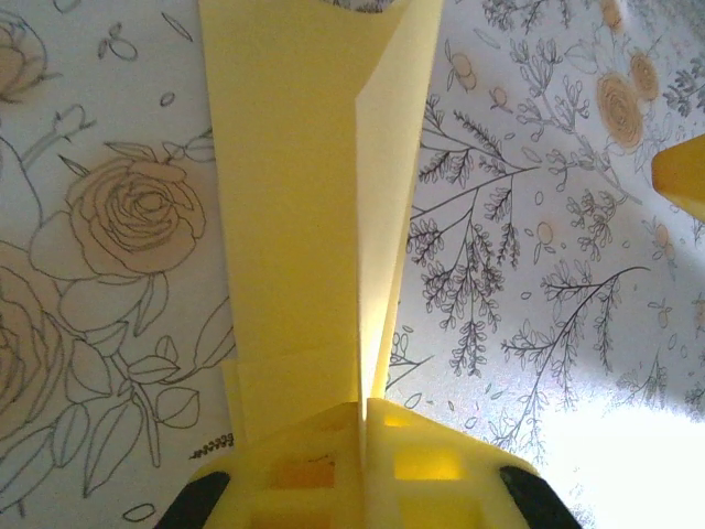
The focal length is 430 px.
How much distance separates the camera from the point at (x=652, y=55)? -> 24 cm
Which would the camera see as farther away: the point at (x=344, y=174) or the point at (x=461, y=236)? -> the point at (x=461, y=236)
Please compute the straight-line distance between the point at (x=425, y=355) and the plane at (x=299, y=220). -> 6 cm
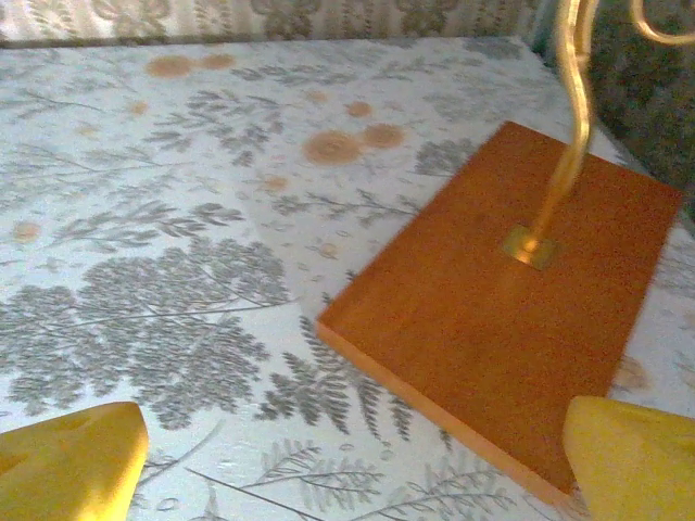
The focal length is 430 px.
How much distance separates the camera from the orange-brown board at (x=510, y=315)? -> 20 cm
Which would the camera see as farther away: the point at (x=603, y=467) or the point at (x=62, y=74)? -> the point at (x=62, y=74)
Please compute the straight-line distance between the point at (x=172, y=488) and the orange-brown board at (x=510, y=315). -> 16 cm
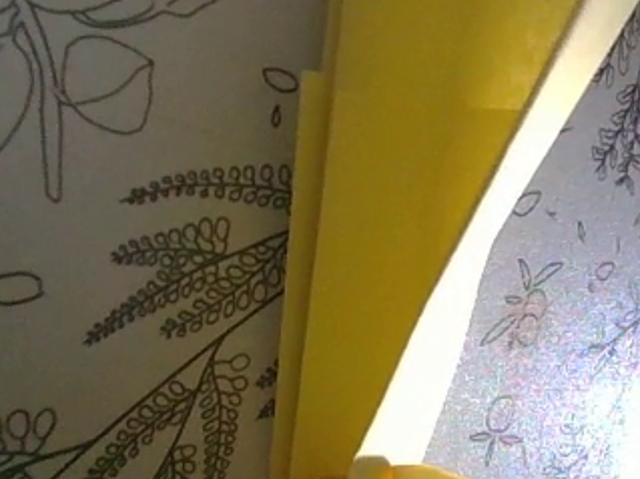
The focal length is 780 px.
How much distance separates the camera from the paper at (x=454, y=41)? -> 9 cm
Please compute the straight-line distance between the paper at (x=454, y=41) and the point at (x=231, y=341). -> 4 cm
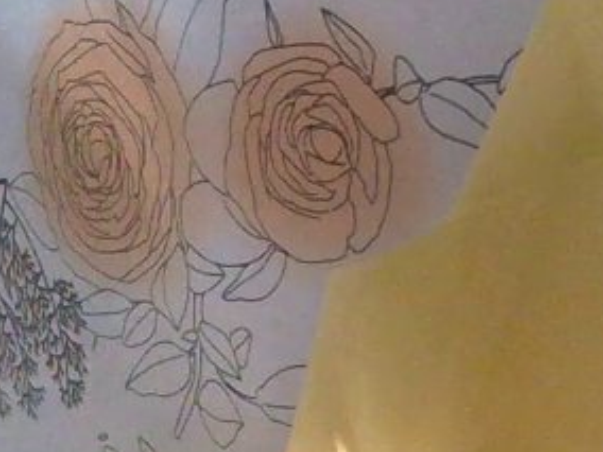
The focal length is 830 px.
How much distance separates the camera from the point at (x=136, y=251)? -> 12 cm
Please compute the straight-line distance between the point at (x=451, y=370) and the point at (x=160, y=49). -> 6 cm
